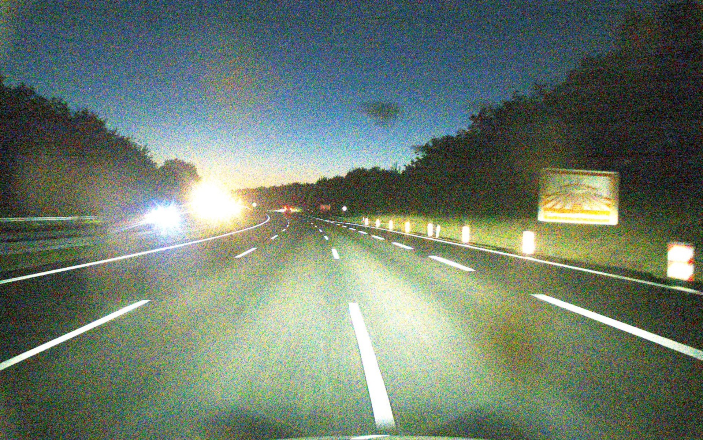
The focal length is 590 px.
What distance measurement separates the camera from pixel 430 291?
12.5 metres

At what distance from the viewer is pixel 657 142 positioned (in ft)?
101

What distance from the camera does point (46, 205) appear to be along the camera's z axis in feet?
236

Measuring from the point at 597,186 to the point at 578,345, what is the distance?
22573 mm

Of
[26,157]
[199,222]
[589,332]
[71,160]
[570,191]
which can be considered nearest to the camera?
[589,332]

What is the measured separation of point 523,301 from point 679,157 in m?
25.7

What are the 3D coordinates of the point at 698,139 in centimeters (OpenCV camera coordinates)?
(1665, -355, 2886)

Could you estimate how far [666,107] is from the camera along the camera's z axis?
30.2m

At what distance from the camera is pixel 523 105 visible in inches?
2151

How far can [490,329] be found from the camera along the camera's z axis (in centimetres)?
824

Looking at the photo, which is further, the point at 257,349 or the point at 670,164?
the point at 670,164

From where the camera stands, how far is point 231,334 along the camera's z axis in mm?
7765

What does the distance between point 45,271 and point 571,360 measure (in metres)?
14.4

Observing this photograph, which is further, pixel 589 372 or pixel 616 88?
pixel 616 88

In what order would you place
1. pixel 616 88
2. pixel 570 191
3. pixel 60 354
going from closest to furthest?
pixel 60 354, pixel 570 191, pixel 616 88

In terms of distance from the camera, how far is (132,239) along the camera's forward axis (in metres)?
26.1

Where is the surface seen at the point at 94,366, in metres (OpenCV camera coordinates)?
(-2.68, 1.46, 6.02)

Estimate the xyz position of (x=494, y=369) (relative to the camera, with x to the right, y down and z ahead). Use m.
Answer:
(1.42, 1.50, 6.09)

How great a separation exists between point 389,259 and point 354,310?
12.0 m

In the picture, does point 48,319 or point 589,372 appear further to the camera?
point 48,319

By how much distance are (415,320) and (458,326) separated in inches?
28.9

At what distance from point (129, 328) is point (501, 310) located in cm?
594

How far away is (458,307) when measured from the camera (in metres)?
10.4
